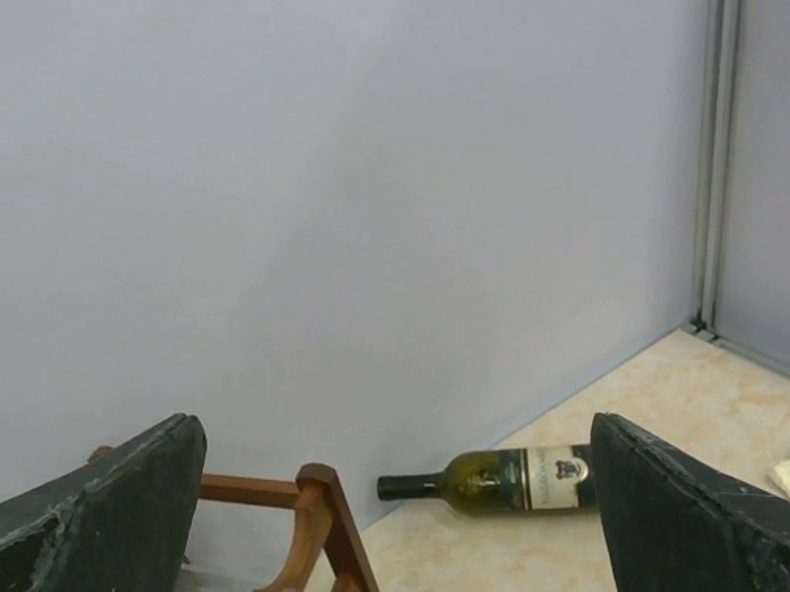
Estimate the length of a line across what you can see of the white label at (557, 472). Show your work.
True span: about 6.5 cm
Endpoints: (557, 447), (557, 508)
Apparent span = 508 - 447 = 61 px
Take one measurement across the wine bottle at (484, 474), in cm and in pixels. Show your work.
True span: about 6.9 cm
Endpoints: (483, 450), (487, 512)
Apparent span = sqrt((487 - 483)^2 + (512 - 450)^2) = 62 px
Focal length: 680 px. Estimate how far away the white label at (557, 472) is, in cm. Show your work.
Distance = focal length * true span / apparent span = 680 * 6.5 / 61 = 72.5 cm
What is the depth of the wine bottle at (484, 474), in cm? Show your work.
Distance = focal length * true span / apparent span = 680 * 6.9 / 62 = 75.7 cm
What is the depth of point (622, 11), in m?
0.722
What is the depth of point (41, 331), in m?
0.540
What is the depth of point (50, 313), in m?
0.539
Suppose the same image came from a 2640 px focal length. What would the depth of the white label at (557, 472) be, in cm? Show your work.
Distance = focal length * true span / apparent span = 2640 * 6.5 / 61 = 281.3 cm
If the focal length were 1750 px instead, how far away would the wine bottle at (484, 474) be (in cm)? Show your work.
Distance = focal length * true span / apparent span = 1750 * 6.9 / 62 = 194.8 cm
